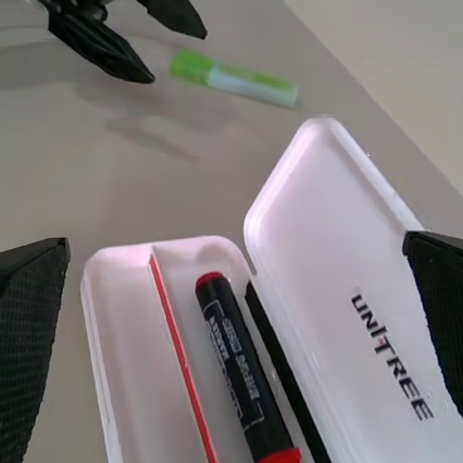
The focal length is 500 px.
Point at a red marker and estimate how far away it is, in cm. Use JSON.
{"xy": [277, 461], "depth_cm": 20.7}
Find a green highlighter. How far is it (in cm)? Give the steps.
Pixel: (190, 66)
Endpoints: (173, 61), (297, 95)
Size in the image = sqrt((297 - 173)**2 + (95 - 61)**2) = 129 px
True size ~ 11.5 cm
Distance from the camera = focal length * true size / size in the image = 500 * 11.5 / 129 = 44.6 cm
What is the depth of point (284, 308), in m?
0.255
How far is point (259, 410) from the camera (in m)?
0.218
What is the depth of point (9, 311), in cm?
7.2
